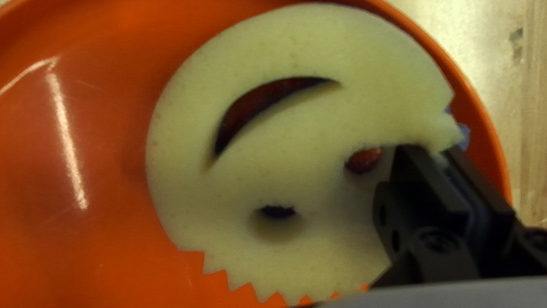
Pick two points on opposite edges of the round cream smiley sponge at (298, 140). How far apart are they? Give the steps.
True span ≈ 9.8 cm
Edge pixels: (218, 271), (376, 15)
Apparent span = √((376 - 218)² + (271 - 15)²) = 301 px
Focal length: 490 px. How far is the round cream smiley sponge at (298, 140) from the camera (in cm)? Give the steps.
Depth = focal length × true span / apparent span = 490 × 9.8 / 301 = 16.0 cm
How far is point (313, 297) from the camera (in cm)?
17.8
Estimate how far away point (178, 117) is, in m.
0.153
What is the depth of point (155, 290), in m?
0.230
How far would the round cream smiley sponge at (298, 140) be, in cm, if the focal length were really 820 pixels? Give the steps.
Depth = focal length × true span / apparent span = 820 × 9.8 / 301 = 26.7 cm
